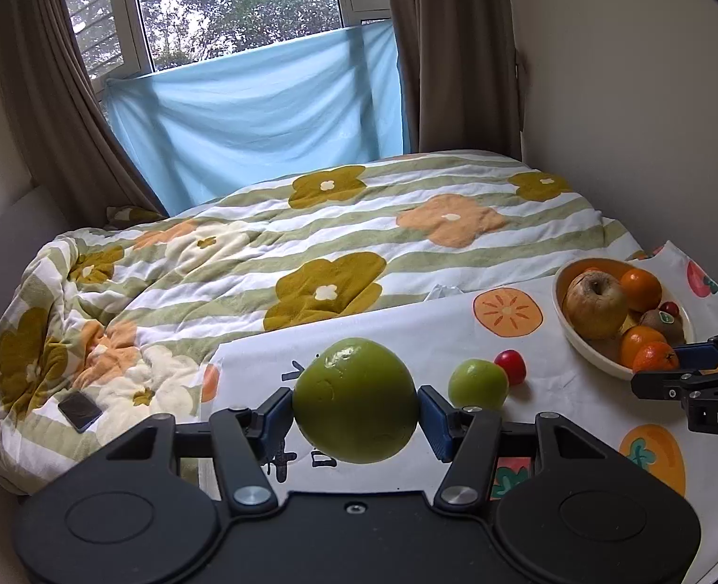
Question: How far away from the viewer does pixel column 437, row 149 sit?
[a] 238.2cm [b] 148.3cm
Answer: b

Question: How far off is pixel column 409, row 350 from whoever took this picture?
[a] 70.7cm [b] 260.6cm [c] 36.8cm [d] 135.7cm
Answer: c

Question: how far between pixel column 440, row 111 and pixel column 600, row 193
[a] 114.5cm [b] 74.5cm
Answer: b

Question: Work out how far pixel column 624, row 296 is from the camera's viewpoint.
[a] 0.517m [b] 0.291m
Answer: b

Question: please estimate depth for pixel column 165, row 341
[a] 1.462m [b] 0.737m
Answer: b

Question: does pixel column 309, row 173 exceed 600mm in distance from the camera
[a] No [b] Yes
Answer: b

